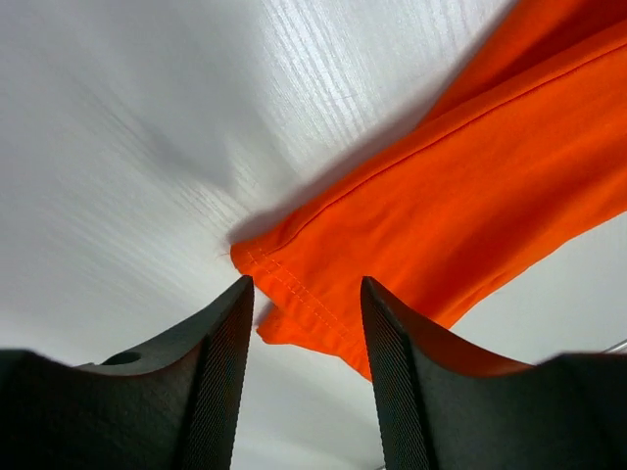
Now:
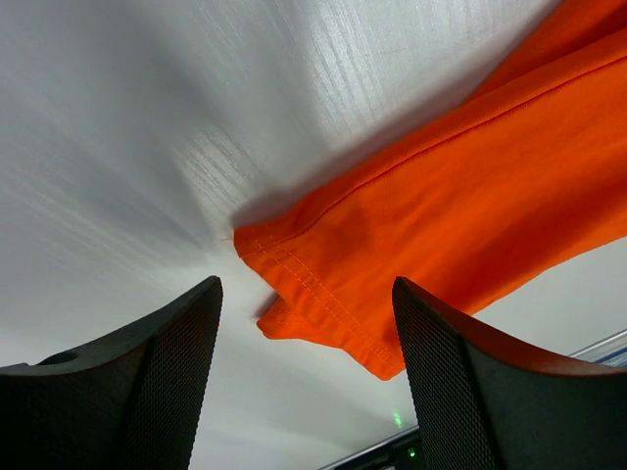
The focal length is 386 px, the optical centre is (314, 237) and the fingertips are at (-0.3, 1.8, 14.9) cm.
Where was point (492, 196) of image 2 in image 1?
[449, 208]
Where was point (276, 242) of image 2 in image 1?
[265, 254]
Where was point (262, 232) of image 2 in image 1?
[252, 246]
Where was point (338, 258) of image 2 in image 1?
[320, 268]
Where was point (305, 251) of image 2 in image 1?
[291, 262]
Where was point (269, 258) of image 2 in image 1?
[261, 268]
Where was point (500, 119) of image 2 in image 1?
[438, 144]
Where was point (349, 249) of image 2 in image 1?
[328, 259]
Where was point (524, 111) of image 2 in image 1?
[457, 136]
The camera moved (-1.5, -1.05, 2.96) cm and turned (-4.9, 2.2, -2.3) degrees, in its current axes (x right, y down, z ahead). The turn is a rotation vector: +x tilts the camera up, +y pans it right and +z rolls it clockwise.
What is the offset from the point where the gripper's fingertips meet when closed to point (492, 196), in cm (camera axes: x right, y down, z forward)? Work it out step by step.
Same point in image 1: (449, 208)
Lens distortion: small
Corrected for the turn = (449, 208) rotated by (4.9, -2.2, 2.3) degrees = (435, 180)
Shift in x = 435 - 492 = -57 px
Pixels from centre = 435 - 314 = 121 px
Depth = (focal length * move right - pixels from centre * move ahead) / shift = (386 * (-1.5) - 121 * 2.96) / (-57) = (-579 - 358.16) / (-57) = -937.16 / (-57) = 16.4 cm
Right of the camera = (x - centre x) * depth / focal length = (492 - 314) * 16.4 / 386 = 7.6 cm
Down from the camera = (y - centre y) * depth / focal length = (196 - 237) * 16.4 / 386 = -1.7 cm
Offset = (right, down, depth) - fingertips = (7.6, -1.7, 16.4) - (-0.3, 1.8, 14.9) = (7.9, -3.5, 1.5) cm
Between the fingers? no
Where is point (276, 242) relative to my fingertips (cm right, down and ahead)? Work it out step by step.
Same point in image 1: (265, 254)
Lens distortion: small
Corrected for the turn = (265, 254) rotated by (4.9, -2.2, 2.3) degrees = (250, 219)
Shift in x = 250 - 276 = -26 px
Pixels from centre = 250 - 314 = -64 px
Depth = (focal length * move right - pixels from centre * move ahead) / shift = (386 * (-1.5) - (-64) * 2.96) / (-26) = (-579 - (-189.44)) / (-26) = -389.56 / (-26) = 15.0 cm
Right of the camera = (x - centre x) * depth / focal length = (276 - 314) * 15.0 / 386 = -1.5 cm
Down from the camera = (y - centre y) * depth / focal length = (242 - 237) * 15.0 / 386 = 0.2 cm
Offset = (right, down, depth) - fingertips = (-1.5, 0.2, 15.0) - (-0.3, 1.8, 14.9) = (-1.2, -1.6, 0.1) cm
Between the fingers? maybe
